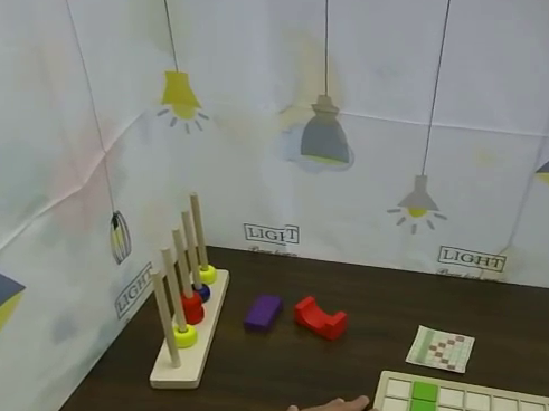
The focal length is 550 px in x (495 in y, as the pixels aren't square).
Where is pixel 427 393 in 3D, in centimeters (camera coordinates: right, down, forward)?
(16.2, 22.3, 55.1)

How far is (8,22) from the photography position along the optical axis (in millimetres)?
433

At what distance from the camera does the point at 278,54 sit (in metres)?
0.672

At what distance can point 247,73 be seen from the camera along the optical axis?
0.698 metres

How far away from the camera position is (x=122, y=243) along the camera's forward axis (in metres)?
0.688

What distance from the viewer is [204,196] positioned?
0.828 m

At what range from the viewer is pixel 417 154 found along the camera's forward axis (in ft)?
2.192

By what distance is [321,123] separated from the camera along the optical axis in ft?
2.306

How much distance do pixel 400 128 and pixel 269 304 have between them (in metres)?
0.291

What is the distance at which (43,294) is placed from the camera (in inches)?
20.70

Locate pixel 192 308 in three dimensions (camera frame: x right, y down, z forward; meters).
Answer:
(-0.098, 0.138, 0.674)

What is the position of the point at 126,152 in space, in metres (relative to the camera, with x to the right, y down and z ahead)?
(-0.163, -0.063, 0.678)

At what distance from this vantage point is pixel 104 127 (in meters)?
0.602
